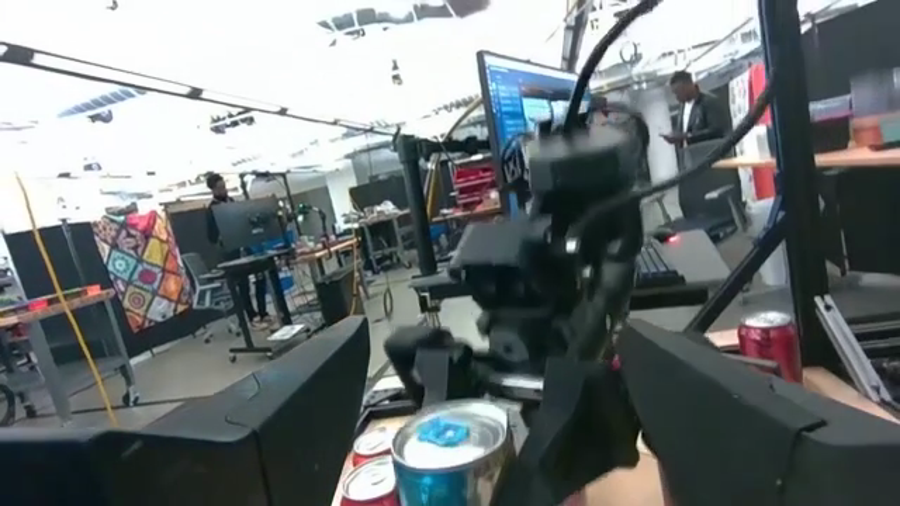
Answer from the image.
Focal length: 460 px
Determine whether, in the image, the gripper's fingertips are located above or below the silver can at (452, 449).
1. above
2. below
1
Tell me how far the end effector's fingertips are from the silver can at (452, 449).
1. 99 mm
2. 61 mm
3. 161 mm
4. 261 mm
1
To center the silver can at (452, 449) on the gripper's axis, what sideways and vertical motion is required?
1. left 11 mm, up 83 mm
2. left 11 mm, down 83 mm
2
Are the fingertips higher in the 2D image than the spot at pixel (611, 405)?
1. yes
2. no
1
